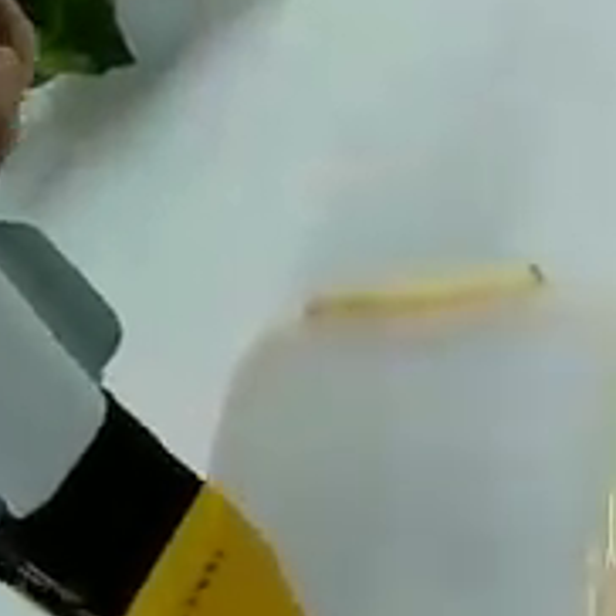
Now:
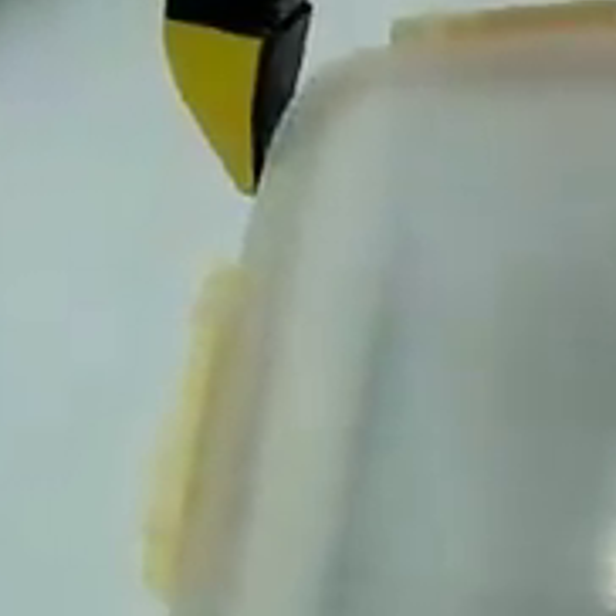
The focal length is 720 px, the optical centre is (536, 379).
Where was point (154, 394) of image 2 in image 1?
hidden
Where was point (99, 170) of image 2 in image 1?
[159, 361]
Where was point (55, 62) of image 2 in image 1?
[122, 242]
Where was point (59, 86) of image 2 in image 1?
[125, 268]
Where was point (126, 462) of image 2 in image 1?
out of view
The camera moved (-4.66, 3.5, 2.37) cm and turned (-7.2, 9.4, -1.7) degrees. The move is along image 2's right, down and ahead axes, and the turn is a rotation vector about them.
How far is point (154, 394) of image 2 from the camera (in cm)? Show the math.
In image 1: hidden, so can't triangulate
Depth ≈ 20.5 cm
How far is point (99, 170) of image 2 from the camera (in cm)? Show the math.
In image 1: (159, 361)
Lens distortion: too large to triangulate
Depth ≈ 25.1 cm
